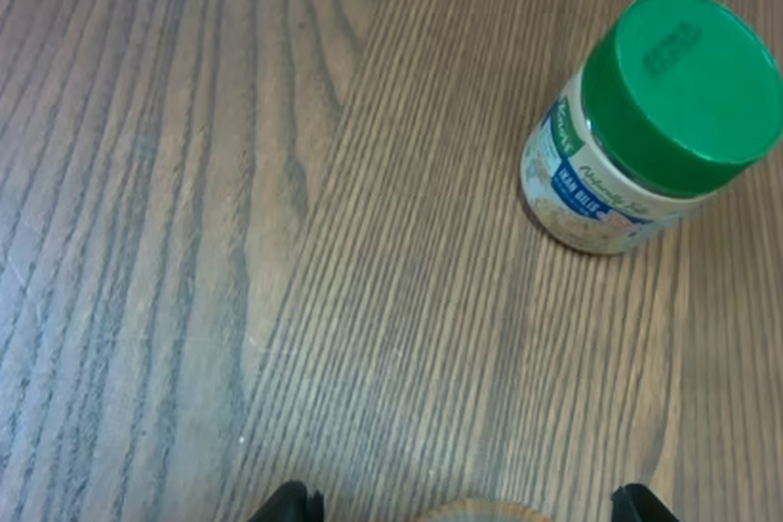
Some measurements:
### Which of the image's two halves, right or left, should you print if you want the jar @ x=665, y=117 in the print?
right

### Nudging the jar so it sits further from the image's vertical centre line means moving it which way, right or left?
right

